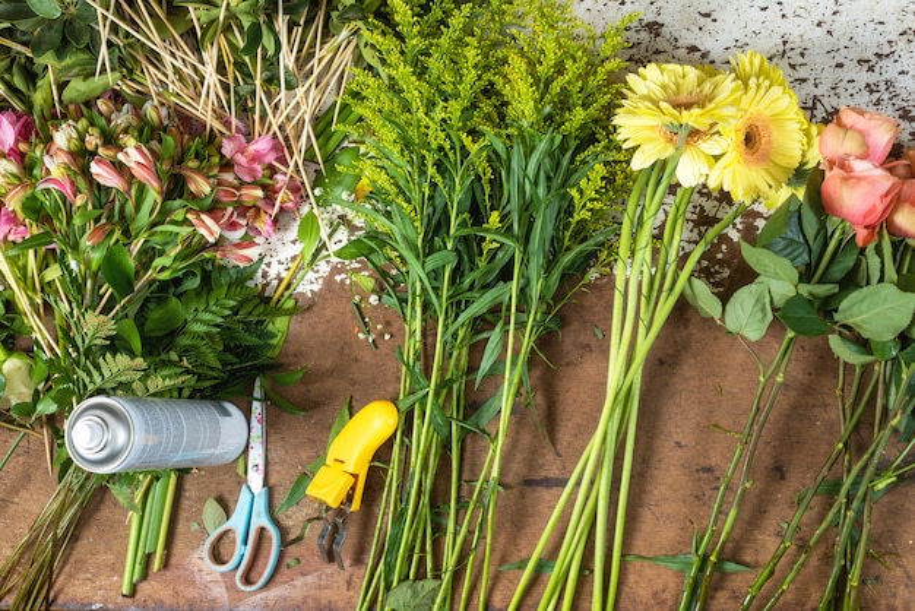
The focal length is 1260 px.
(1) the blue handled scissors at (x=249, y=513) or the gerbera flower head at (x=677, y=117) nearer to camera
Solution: the gerbera flower head
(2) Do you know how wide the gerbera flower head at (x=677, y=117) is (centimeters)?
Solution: 11.3 centimeters
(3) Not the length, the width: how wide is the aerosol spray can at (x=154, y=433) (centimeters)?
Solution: 6.7 centimeters
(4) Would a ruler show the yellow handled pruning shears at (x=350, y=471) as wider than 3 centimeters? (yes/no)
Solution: yes
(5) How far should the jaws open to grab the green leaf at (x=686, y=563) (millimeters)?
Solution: 17 millimeters
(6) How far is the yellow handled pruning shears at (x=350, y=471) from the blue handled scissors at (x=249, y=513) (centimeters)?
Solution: 14.2 centimeters
